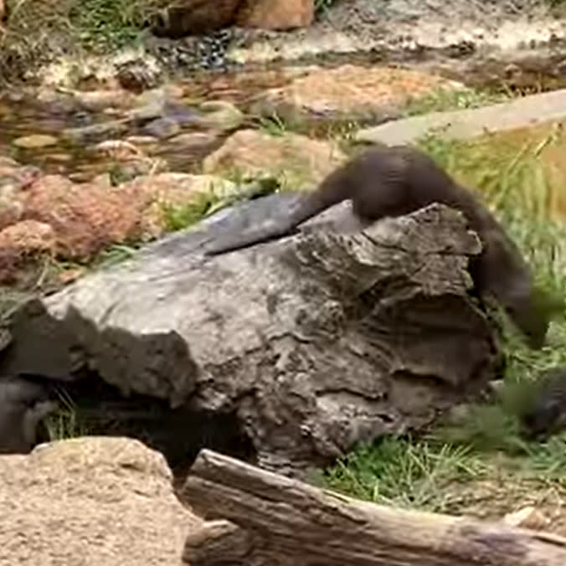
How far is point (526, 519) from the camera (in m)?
8.906
